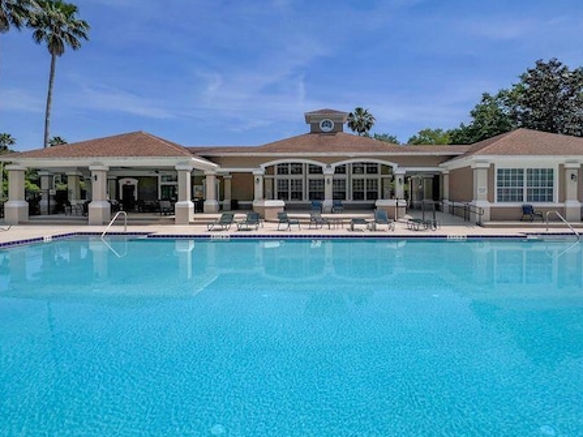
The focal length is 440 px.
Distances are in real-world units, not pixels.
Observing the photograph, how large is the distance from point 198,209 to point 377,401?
996 inches

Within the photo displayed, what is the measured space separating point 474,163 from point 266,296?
16.5m

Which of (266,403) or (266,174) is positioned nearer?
(266,403)

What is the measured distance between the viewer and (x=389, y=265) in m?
13.7

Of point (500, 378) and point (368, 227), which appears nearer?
point (500, 378)

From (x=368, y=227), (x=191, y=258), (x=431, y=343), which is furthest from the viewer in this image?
(x=368, y=227)

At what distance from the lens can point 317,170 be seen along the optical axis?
29704 mm

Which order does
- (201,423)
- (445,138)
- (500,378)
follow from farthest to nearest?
(445,138) > (500,378) > (201,423)

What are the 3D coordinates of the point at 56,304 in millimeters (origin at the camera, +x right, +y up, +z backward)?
(-5038, -1843, -9669)

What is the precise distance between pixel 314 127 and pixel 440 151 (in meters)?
9.61

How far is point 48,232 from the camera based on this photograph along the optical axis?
20.6m

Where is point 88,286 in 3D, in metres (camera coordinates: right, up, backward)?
(-5.14, -1.71, -11.35)

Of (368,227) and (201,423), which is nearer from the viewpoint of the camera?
(201,423)

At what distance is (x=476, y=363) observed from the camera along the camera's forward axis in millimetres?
6193

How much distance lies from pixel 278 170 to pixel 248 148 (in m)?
2.54

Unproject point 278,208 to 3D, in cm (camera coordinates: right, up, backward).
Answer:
(-72, 62, -2517)

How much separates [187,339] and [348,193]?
2369cm

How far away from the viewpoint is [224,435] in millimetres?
4562

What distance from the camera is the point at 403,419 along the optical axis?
4.80 metres

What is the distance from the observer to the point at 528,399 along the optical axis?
5135mm

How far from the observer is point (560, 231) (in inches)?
758

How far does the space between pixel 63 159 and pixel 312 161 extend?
13833 millimetres

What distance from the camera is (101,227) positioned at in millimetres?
22779
